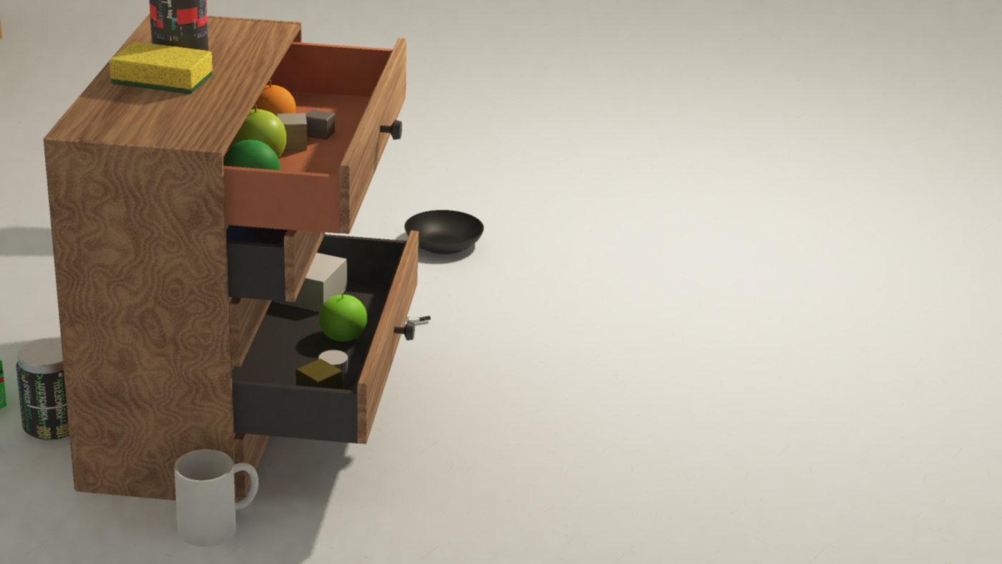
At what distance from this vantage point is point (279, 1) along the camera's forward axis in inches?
167.25

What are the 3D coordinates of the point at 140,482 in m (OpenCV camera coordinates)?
(-0.484, 0.270, 2.429)

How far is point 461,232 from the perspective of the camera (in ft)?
10.407

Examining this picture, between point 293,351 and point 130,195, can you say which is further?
point 293,351

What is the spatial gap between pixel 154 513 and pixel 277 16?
77.93 inches

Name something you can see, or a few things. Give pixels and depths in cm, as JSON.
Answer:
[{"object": "mug", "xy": [209, 496], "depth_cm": 231.3}, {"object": "jar", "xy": [42, 389], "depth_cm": 251.1}]

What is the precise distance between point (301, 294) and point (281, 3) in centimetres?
171.1

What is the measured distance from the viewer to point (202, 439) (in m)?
2.385

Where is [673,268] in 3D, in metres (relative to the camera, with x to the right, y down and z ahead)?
(0.296, -0.023, 3.098)

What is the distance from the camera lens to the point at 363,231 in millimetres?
3183

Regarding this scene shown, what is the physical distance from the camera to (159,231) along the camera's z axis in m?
2.249

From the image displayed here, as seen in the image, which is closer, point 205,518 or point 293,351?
point 205,518

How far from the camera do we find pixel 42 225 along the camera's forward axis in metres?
3.158

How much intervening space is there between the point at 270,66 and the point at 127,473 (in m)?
0.581

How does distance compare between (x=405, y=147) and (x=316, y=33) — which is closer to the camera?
(x=405, y=147)

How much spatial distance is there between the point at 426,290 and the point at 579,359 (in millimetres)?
324

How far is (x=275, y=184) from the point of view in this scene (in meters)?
2.215

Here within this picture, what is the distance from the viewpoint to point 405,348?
2.821 meters
